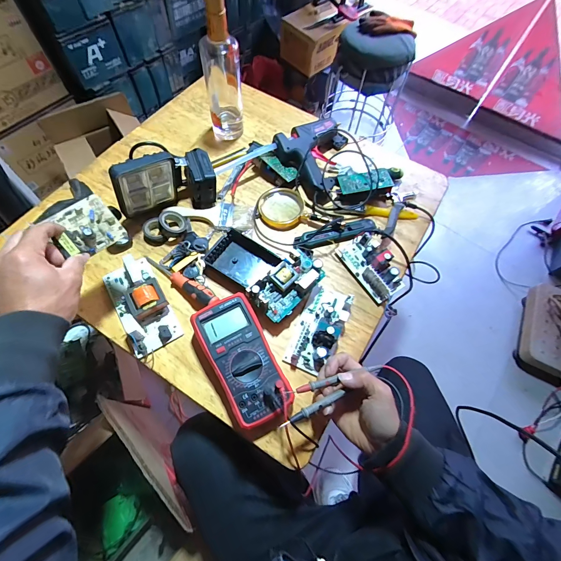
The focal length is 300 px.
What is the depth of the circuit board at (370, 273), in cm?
54.0
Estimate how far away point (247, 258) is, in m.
0.52
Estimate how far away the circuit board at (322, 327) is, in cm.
48.3
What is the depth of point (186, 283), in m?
0.50
